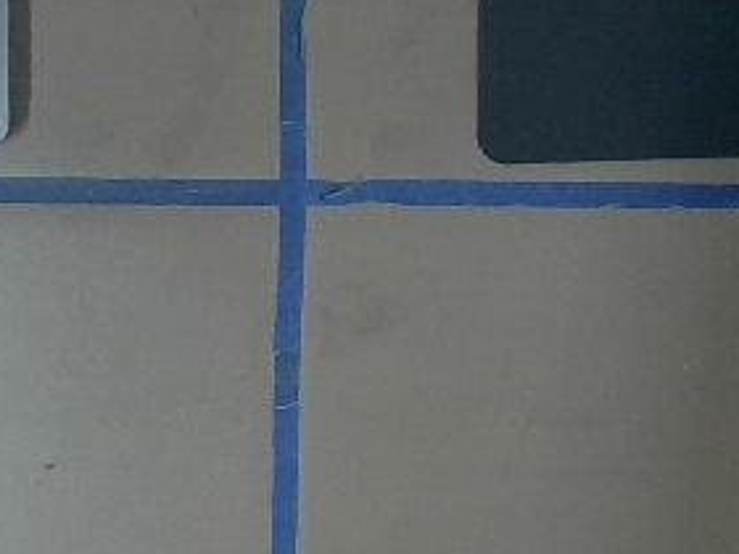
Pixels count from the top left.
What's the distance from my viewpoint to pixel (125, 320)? 18.6 in.
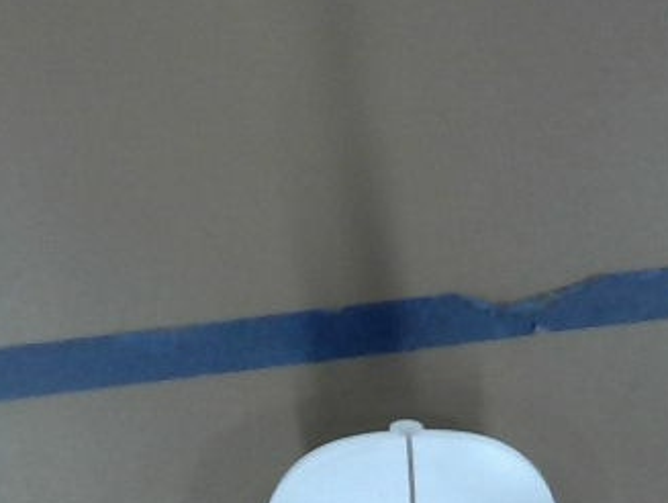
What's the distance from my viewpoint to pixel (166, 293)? 6.7 in.
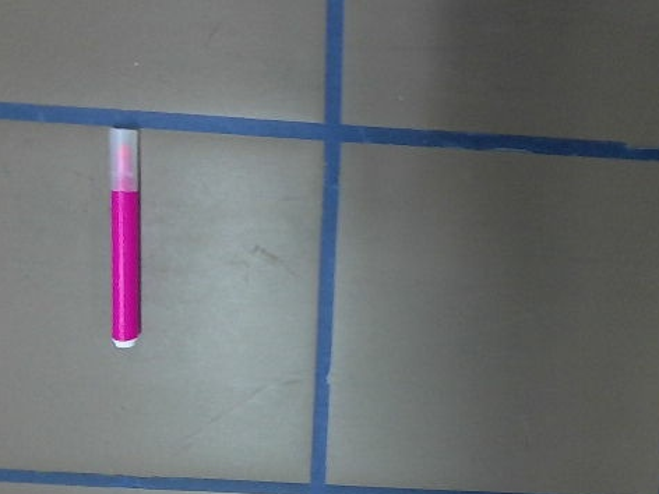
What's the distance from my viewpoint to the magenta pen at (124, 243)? 15.8 in.
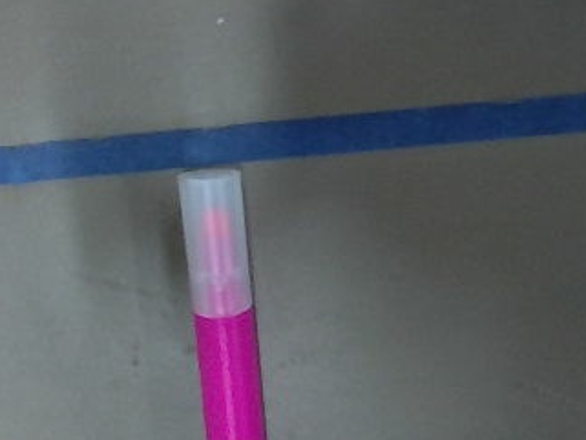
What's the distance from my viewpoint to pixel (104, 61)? 8.3 in.
